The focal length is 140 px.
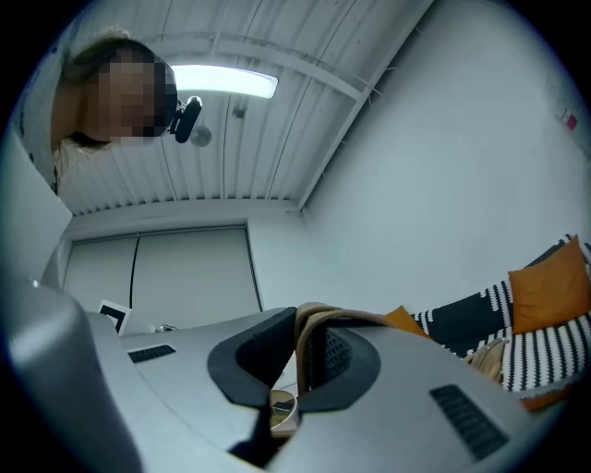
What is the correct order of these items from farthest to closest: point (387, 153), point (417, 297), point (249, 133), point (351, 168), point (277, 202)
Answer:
1. point (277, 202)
2. point (351, 168)
3. point (249, 133)
4. point (387, 153)
5. point (417, 297)

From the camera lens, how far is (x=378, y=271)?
142.9 centimetres

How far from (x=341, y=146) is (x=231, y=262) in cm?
234.4

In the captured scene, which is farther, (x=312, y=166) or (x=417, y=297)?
(x=312, y=166)

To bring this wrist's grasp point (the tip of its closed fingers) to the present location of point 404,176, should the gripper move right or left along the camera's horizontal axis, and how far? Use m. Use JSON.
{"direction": "right", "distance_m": 1.046}

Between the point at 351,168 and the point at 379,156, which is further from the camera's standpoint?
the point at 351,168

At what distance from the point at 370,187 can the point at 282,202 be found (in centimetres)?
154.4

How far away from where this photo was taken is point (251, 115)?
120.4 cm

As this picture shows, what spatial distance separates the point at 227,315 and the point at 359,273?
5.993 ft

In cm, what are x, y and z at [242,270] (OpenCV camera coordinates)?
(-81.9, 46.4, 199.0)

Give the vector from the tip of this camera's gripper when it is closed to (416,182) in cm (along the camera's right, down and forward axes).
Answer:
(109.9, -57.2, 88.4)

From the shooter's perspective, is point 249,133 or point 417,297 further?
point 249,133

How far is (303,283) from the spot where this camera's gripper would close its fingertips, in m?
1.946

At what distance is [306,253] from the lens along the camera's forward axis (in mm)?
2228

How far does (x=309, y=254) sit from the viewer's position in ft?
7.365

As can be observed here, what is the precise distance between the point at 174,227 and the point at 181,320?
141.0 centimetres

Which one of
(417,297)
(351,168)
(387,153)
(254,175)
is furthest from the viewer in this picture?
(254,175)

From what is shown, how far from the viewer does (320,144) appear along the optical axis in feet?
5.751

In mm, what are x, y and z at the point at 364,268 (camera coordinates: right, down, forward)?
(819, 355, 1589)

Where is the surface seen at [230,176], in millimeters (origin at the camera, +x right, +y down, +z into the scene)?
(-959, -899, 1803)

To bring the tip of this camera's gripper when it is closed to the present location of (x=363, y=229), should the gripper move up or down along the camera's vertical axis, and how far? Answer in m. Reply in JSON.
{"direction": "up", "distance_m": 0.170}

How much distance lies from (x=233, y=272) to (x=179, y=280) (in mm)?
815

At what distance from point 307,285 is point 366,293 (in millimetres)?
804

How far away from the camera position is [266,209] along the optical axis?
2318 mm

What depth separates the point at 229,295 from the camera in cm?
177.1

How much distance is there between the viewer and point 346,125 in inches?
54.43

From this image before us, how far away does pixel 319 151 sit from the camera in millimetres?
1814
